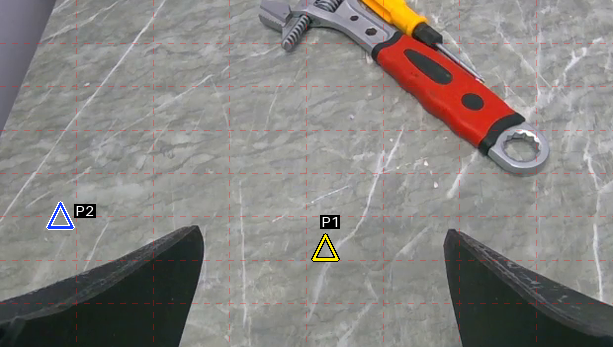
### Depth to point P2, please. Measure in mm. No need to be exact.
approximately 285 millimeters

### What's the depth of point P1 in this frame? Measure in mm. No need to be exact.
approximately 239 millimeters

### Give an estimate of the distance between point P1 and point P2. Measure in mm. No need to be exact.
approximately 176 millimeters

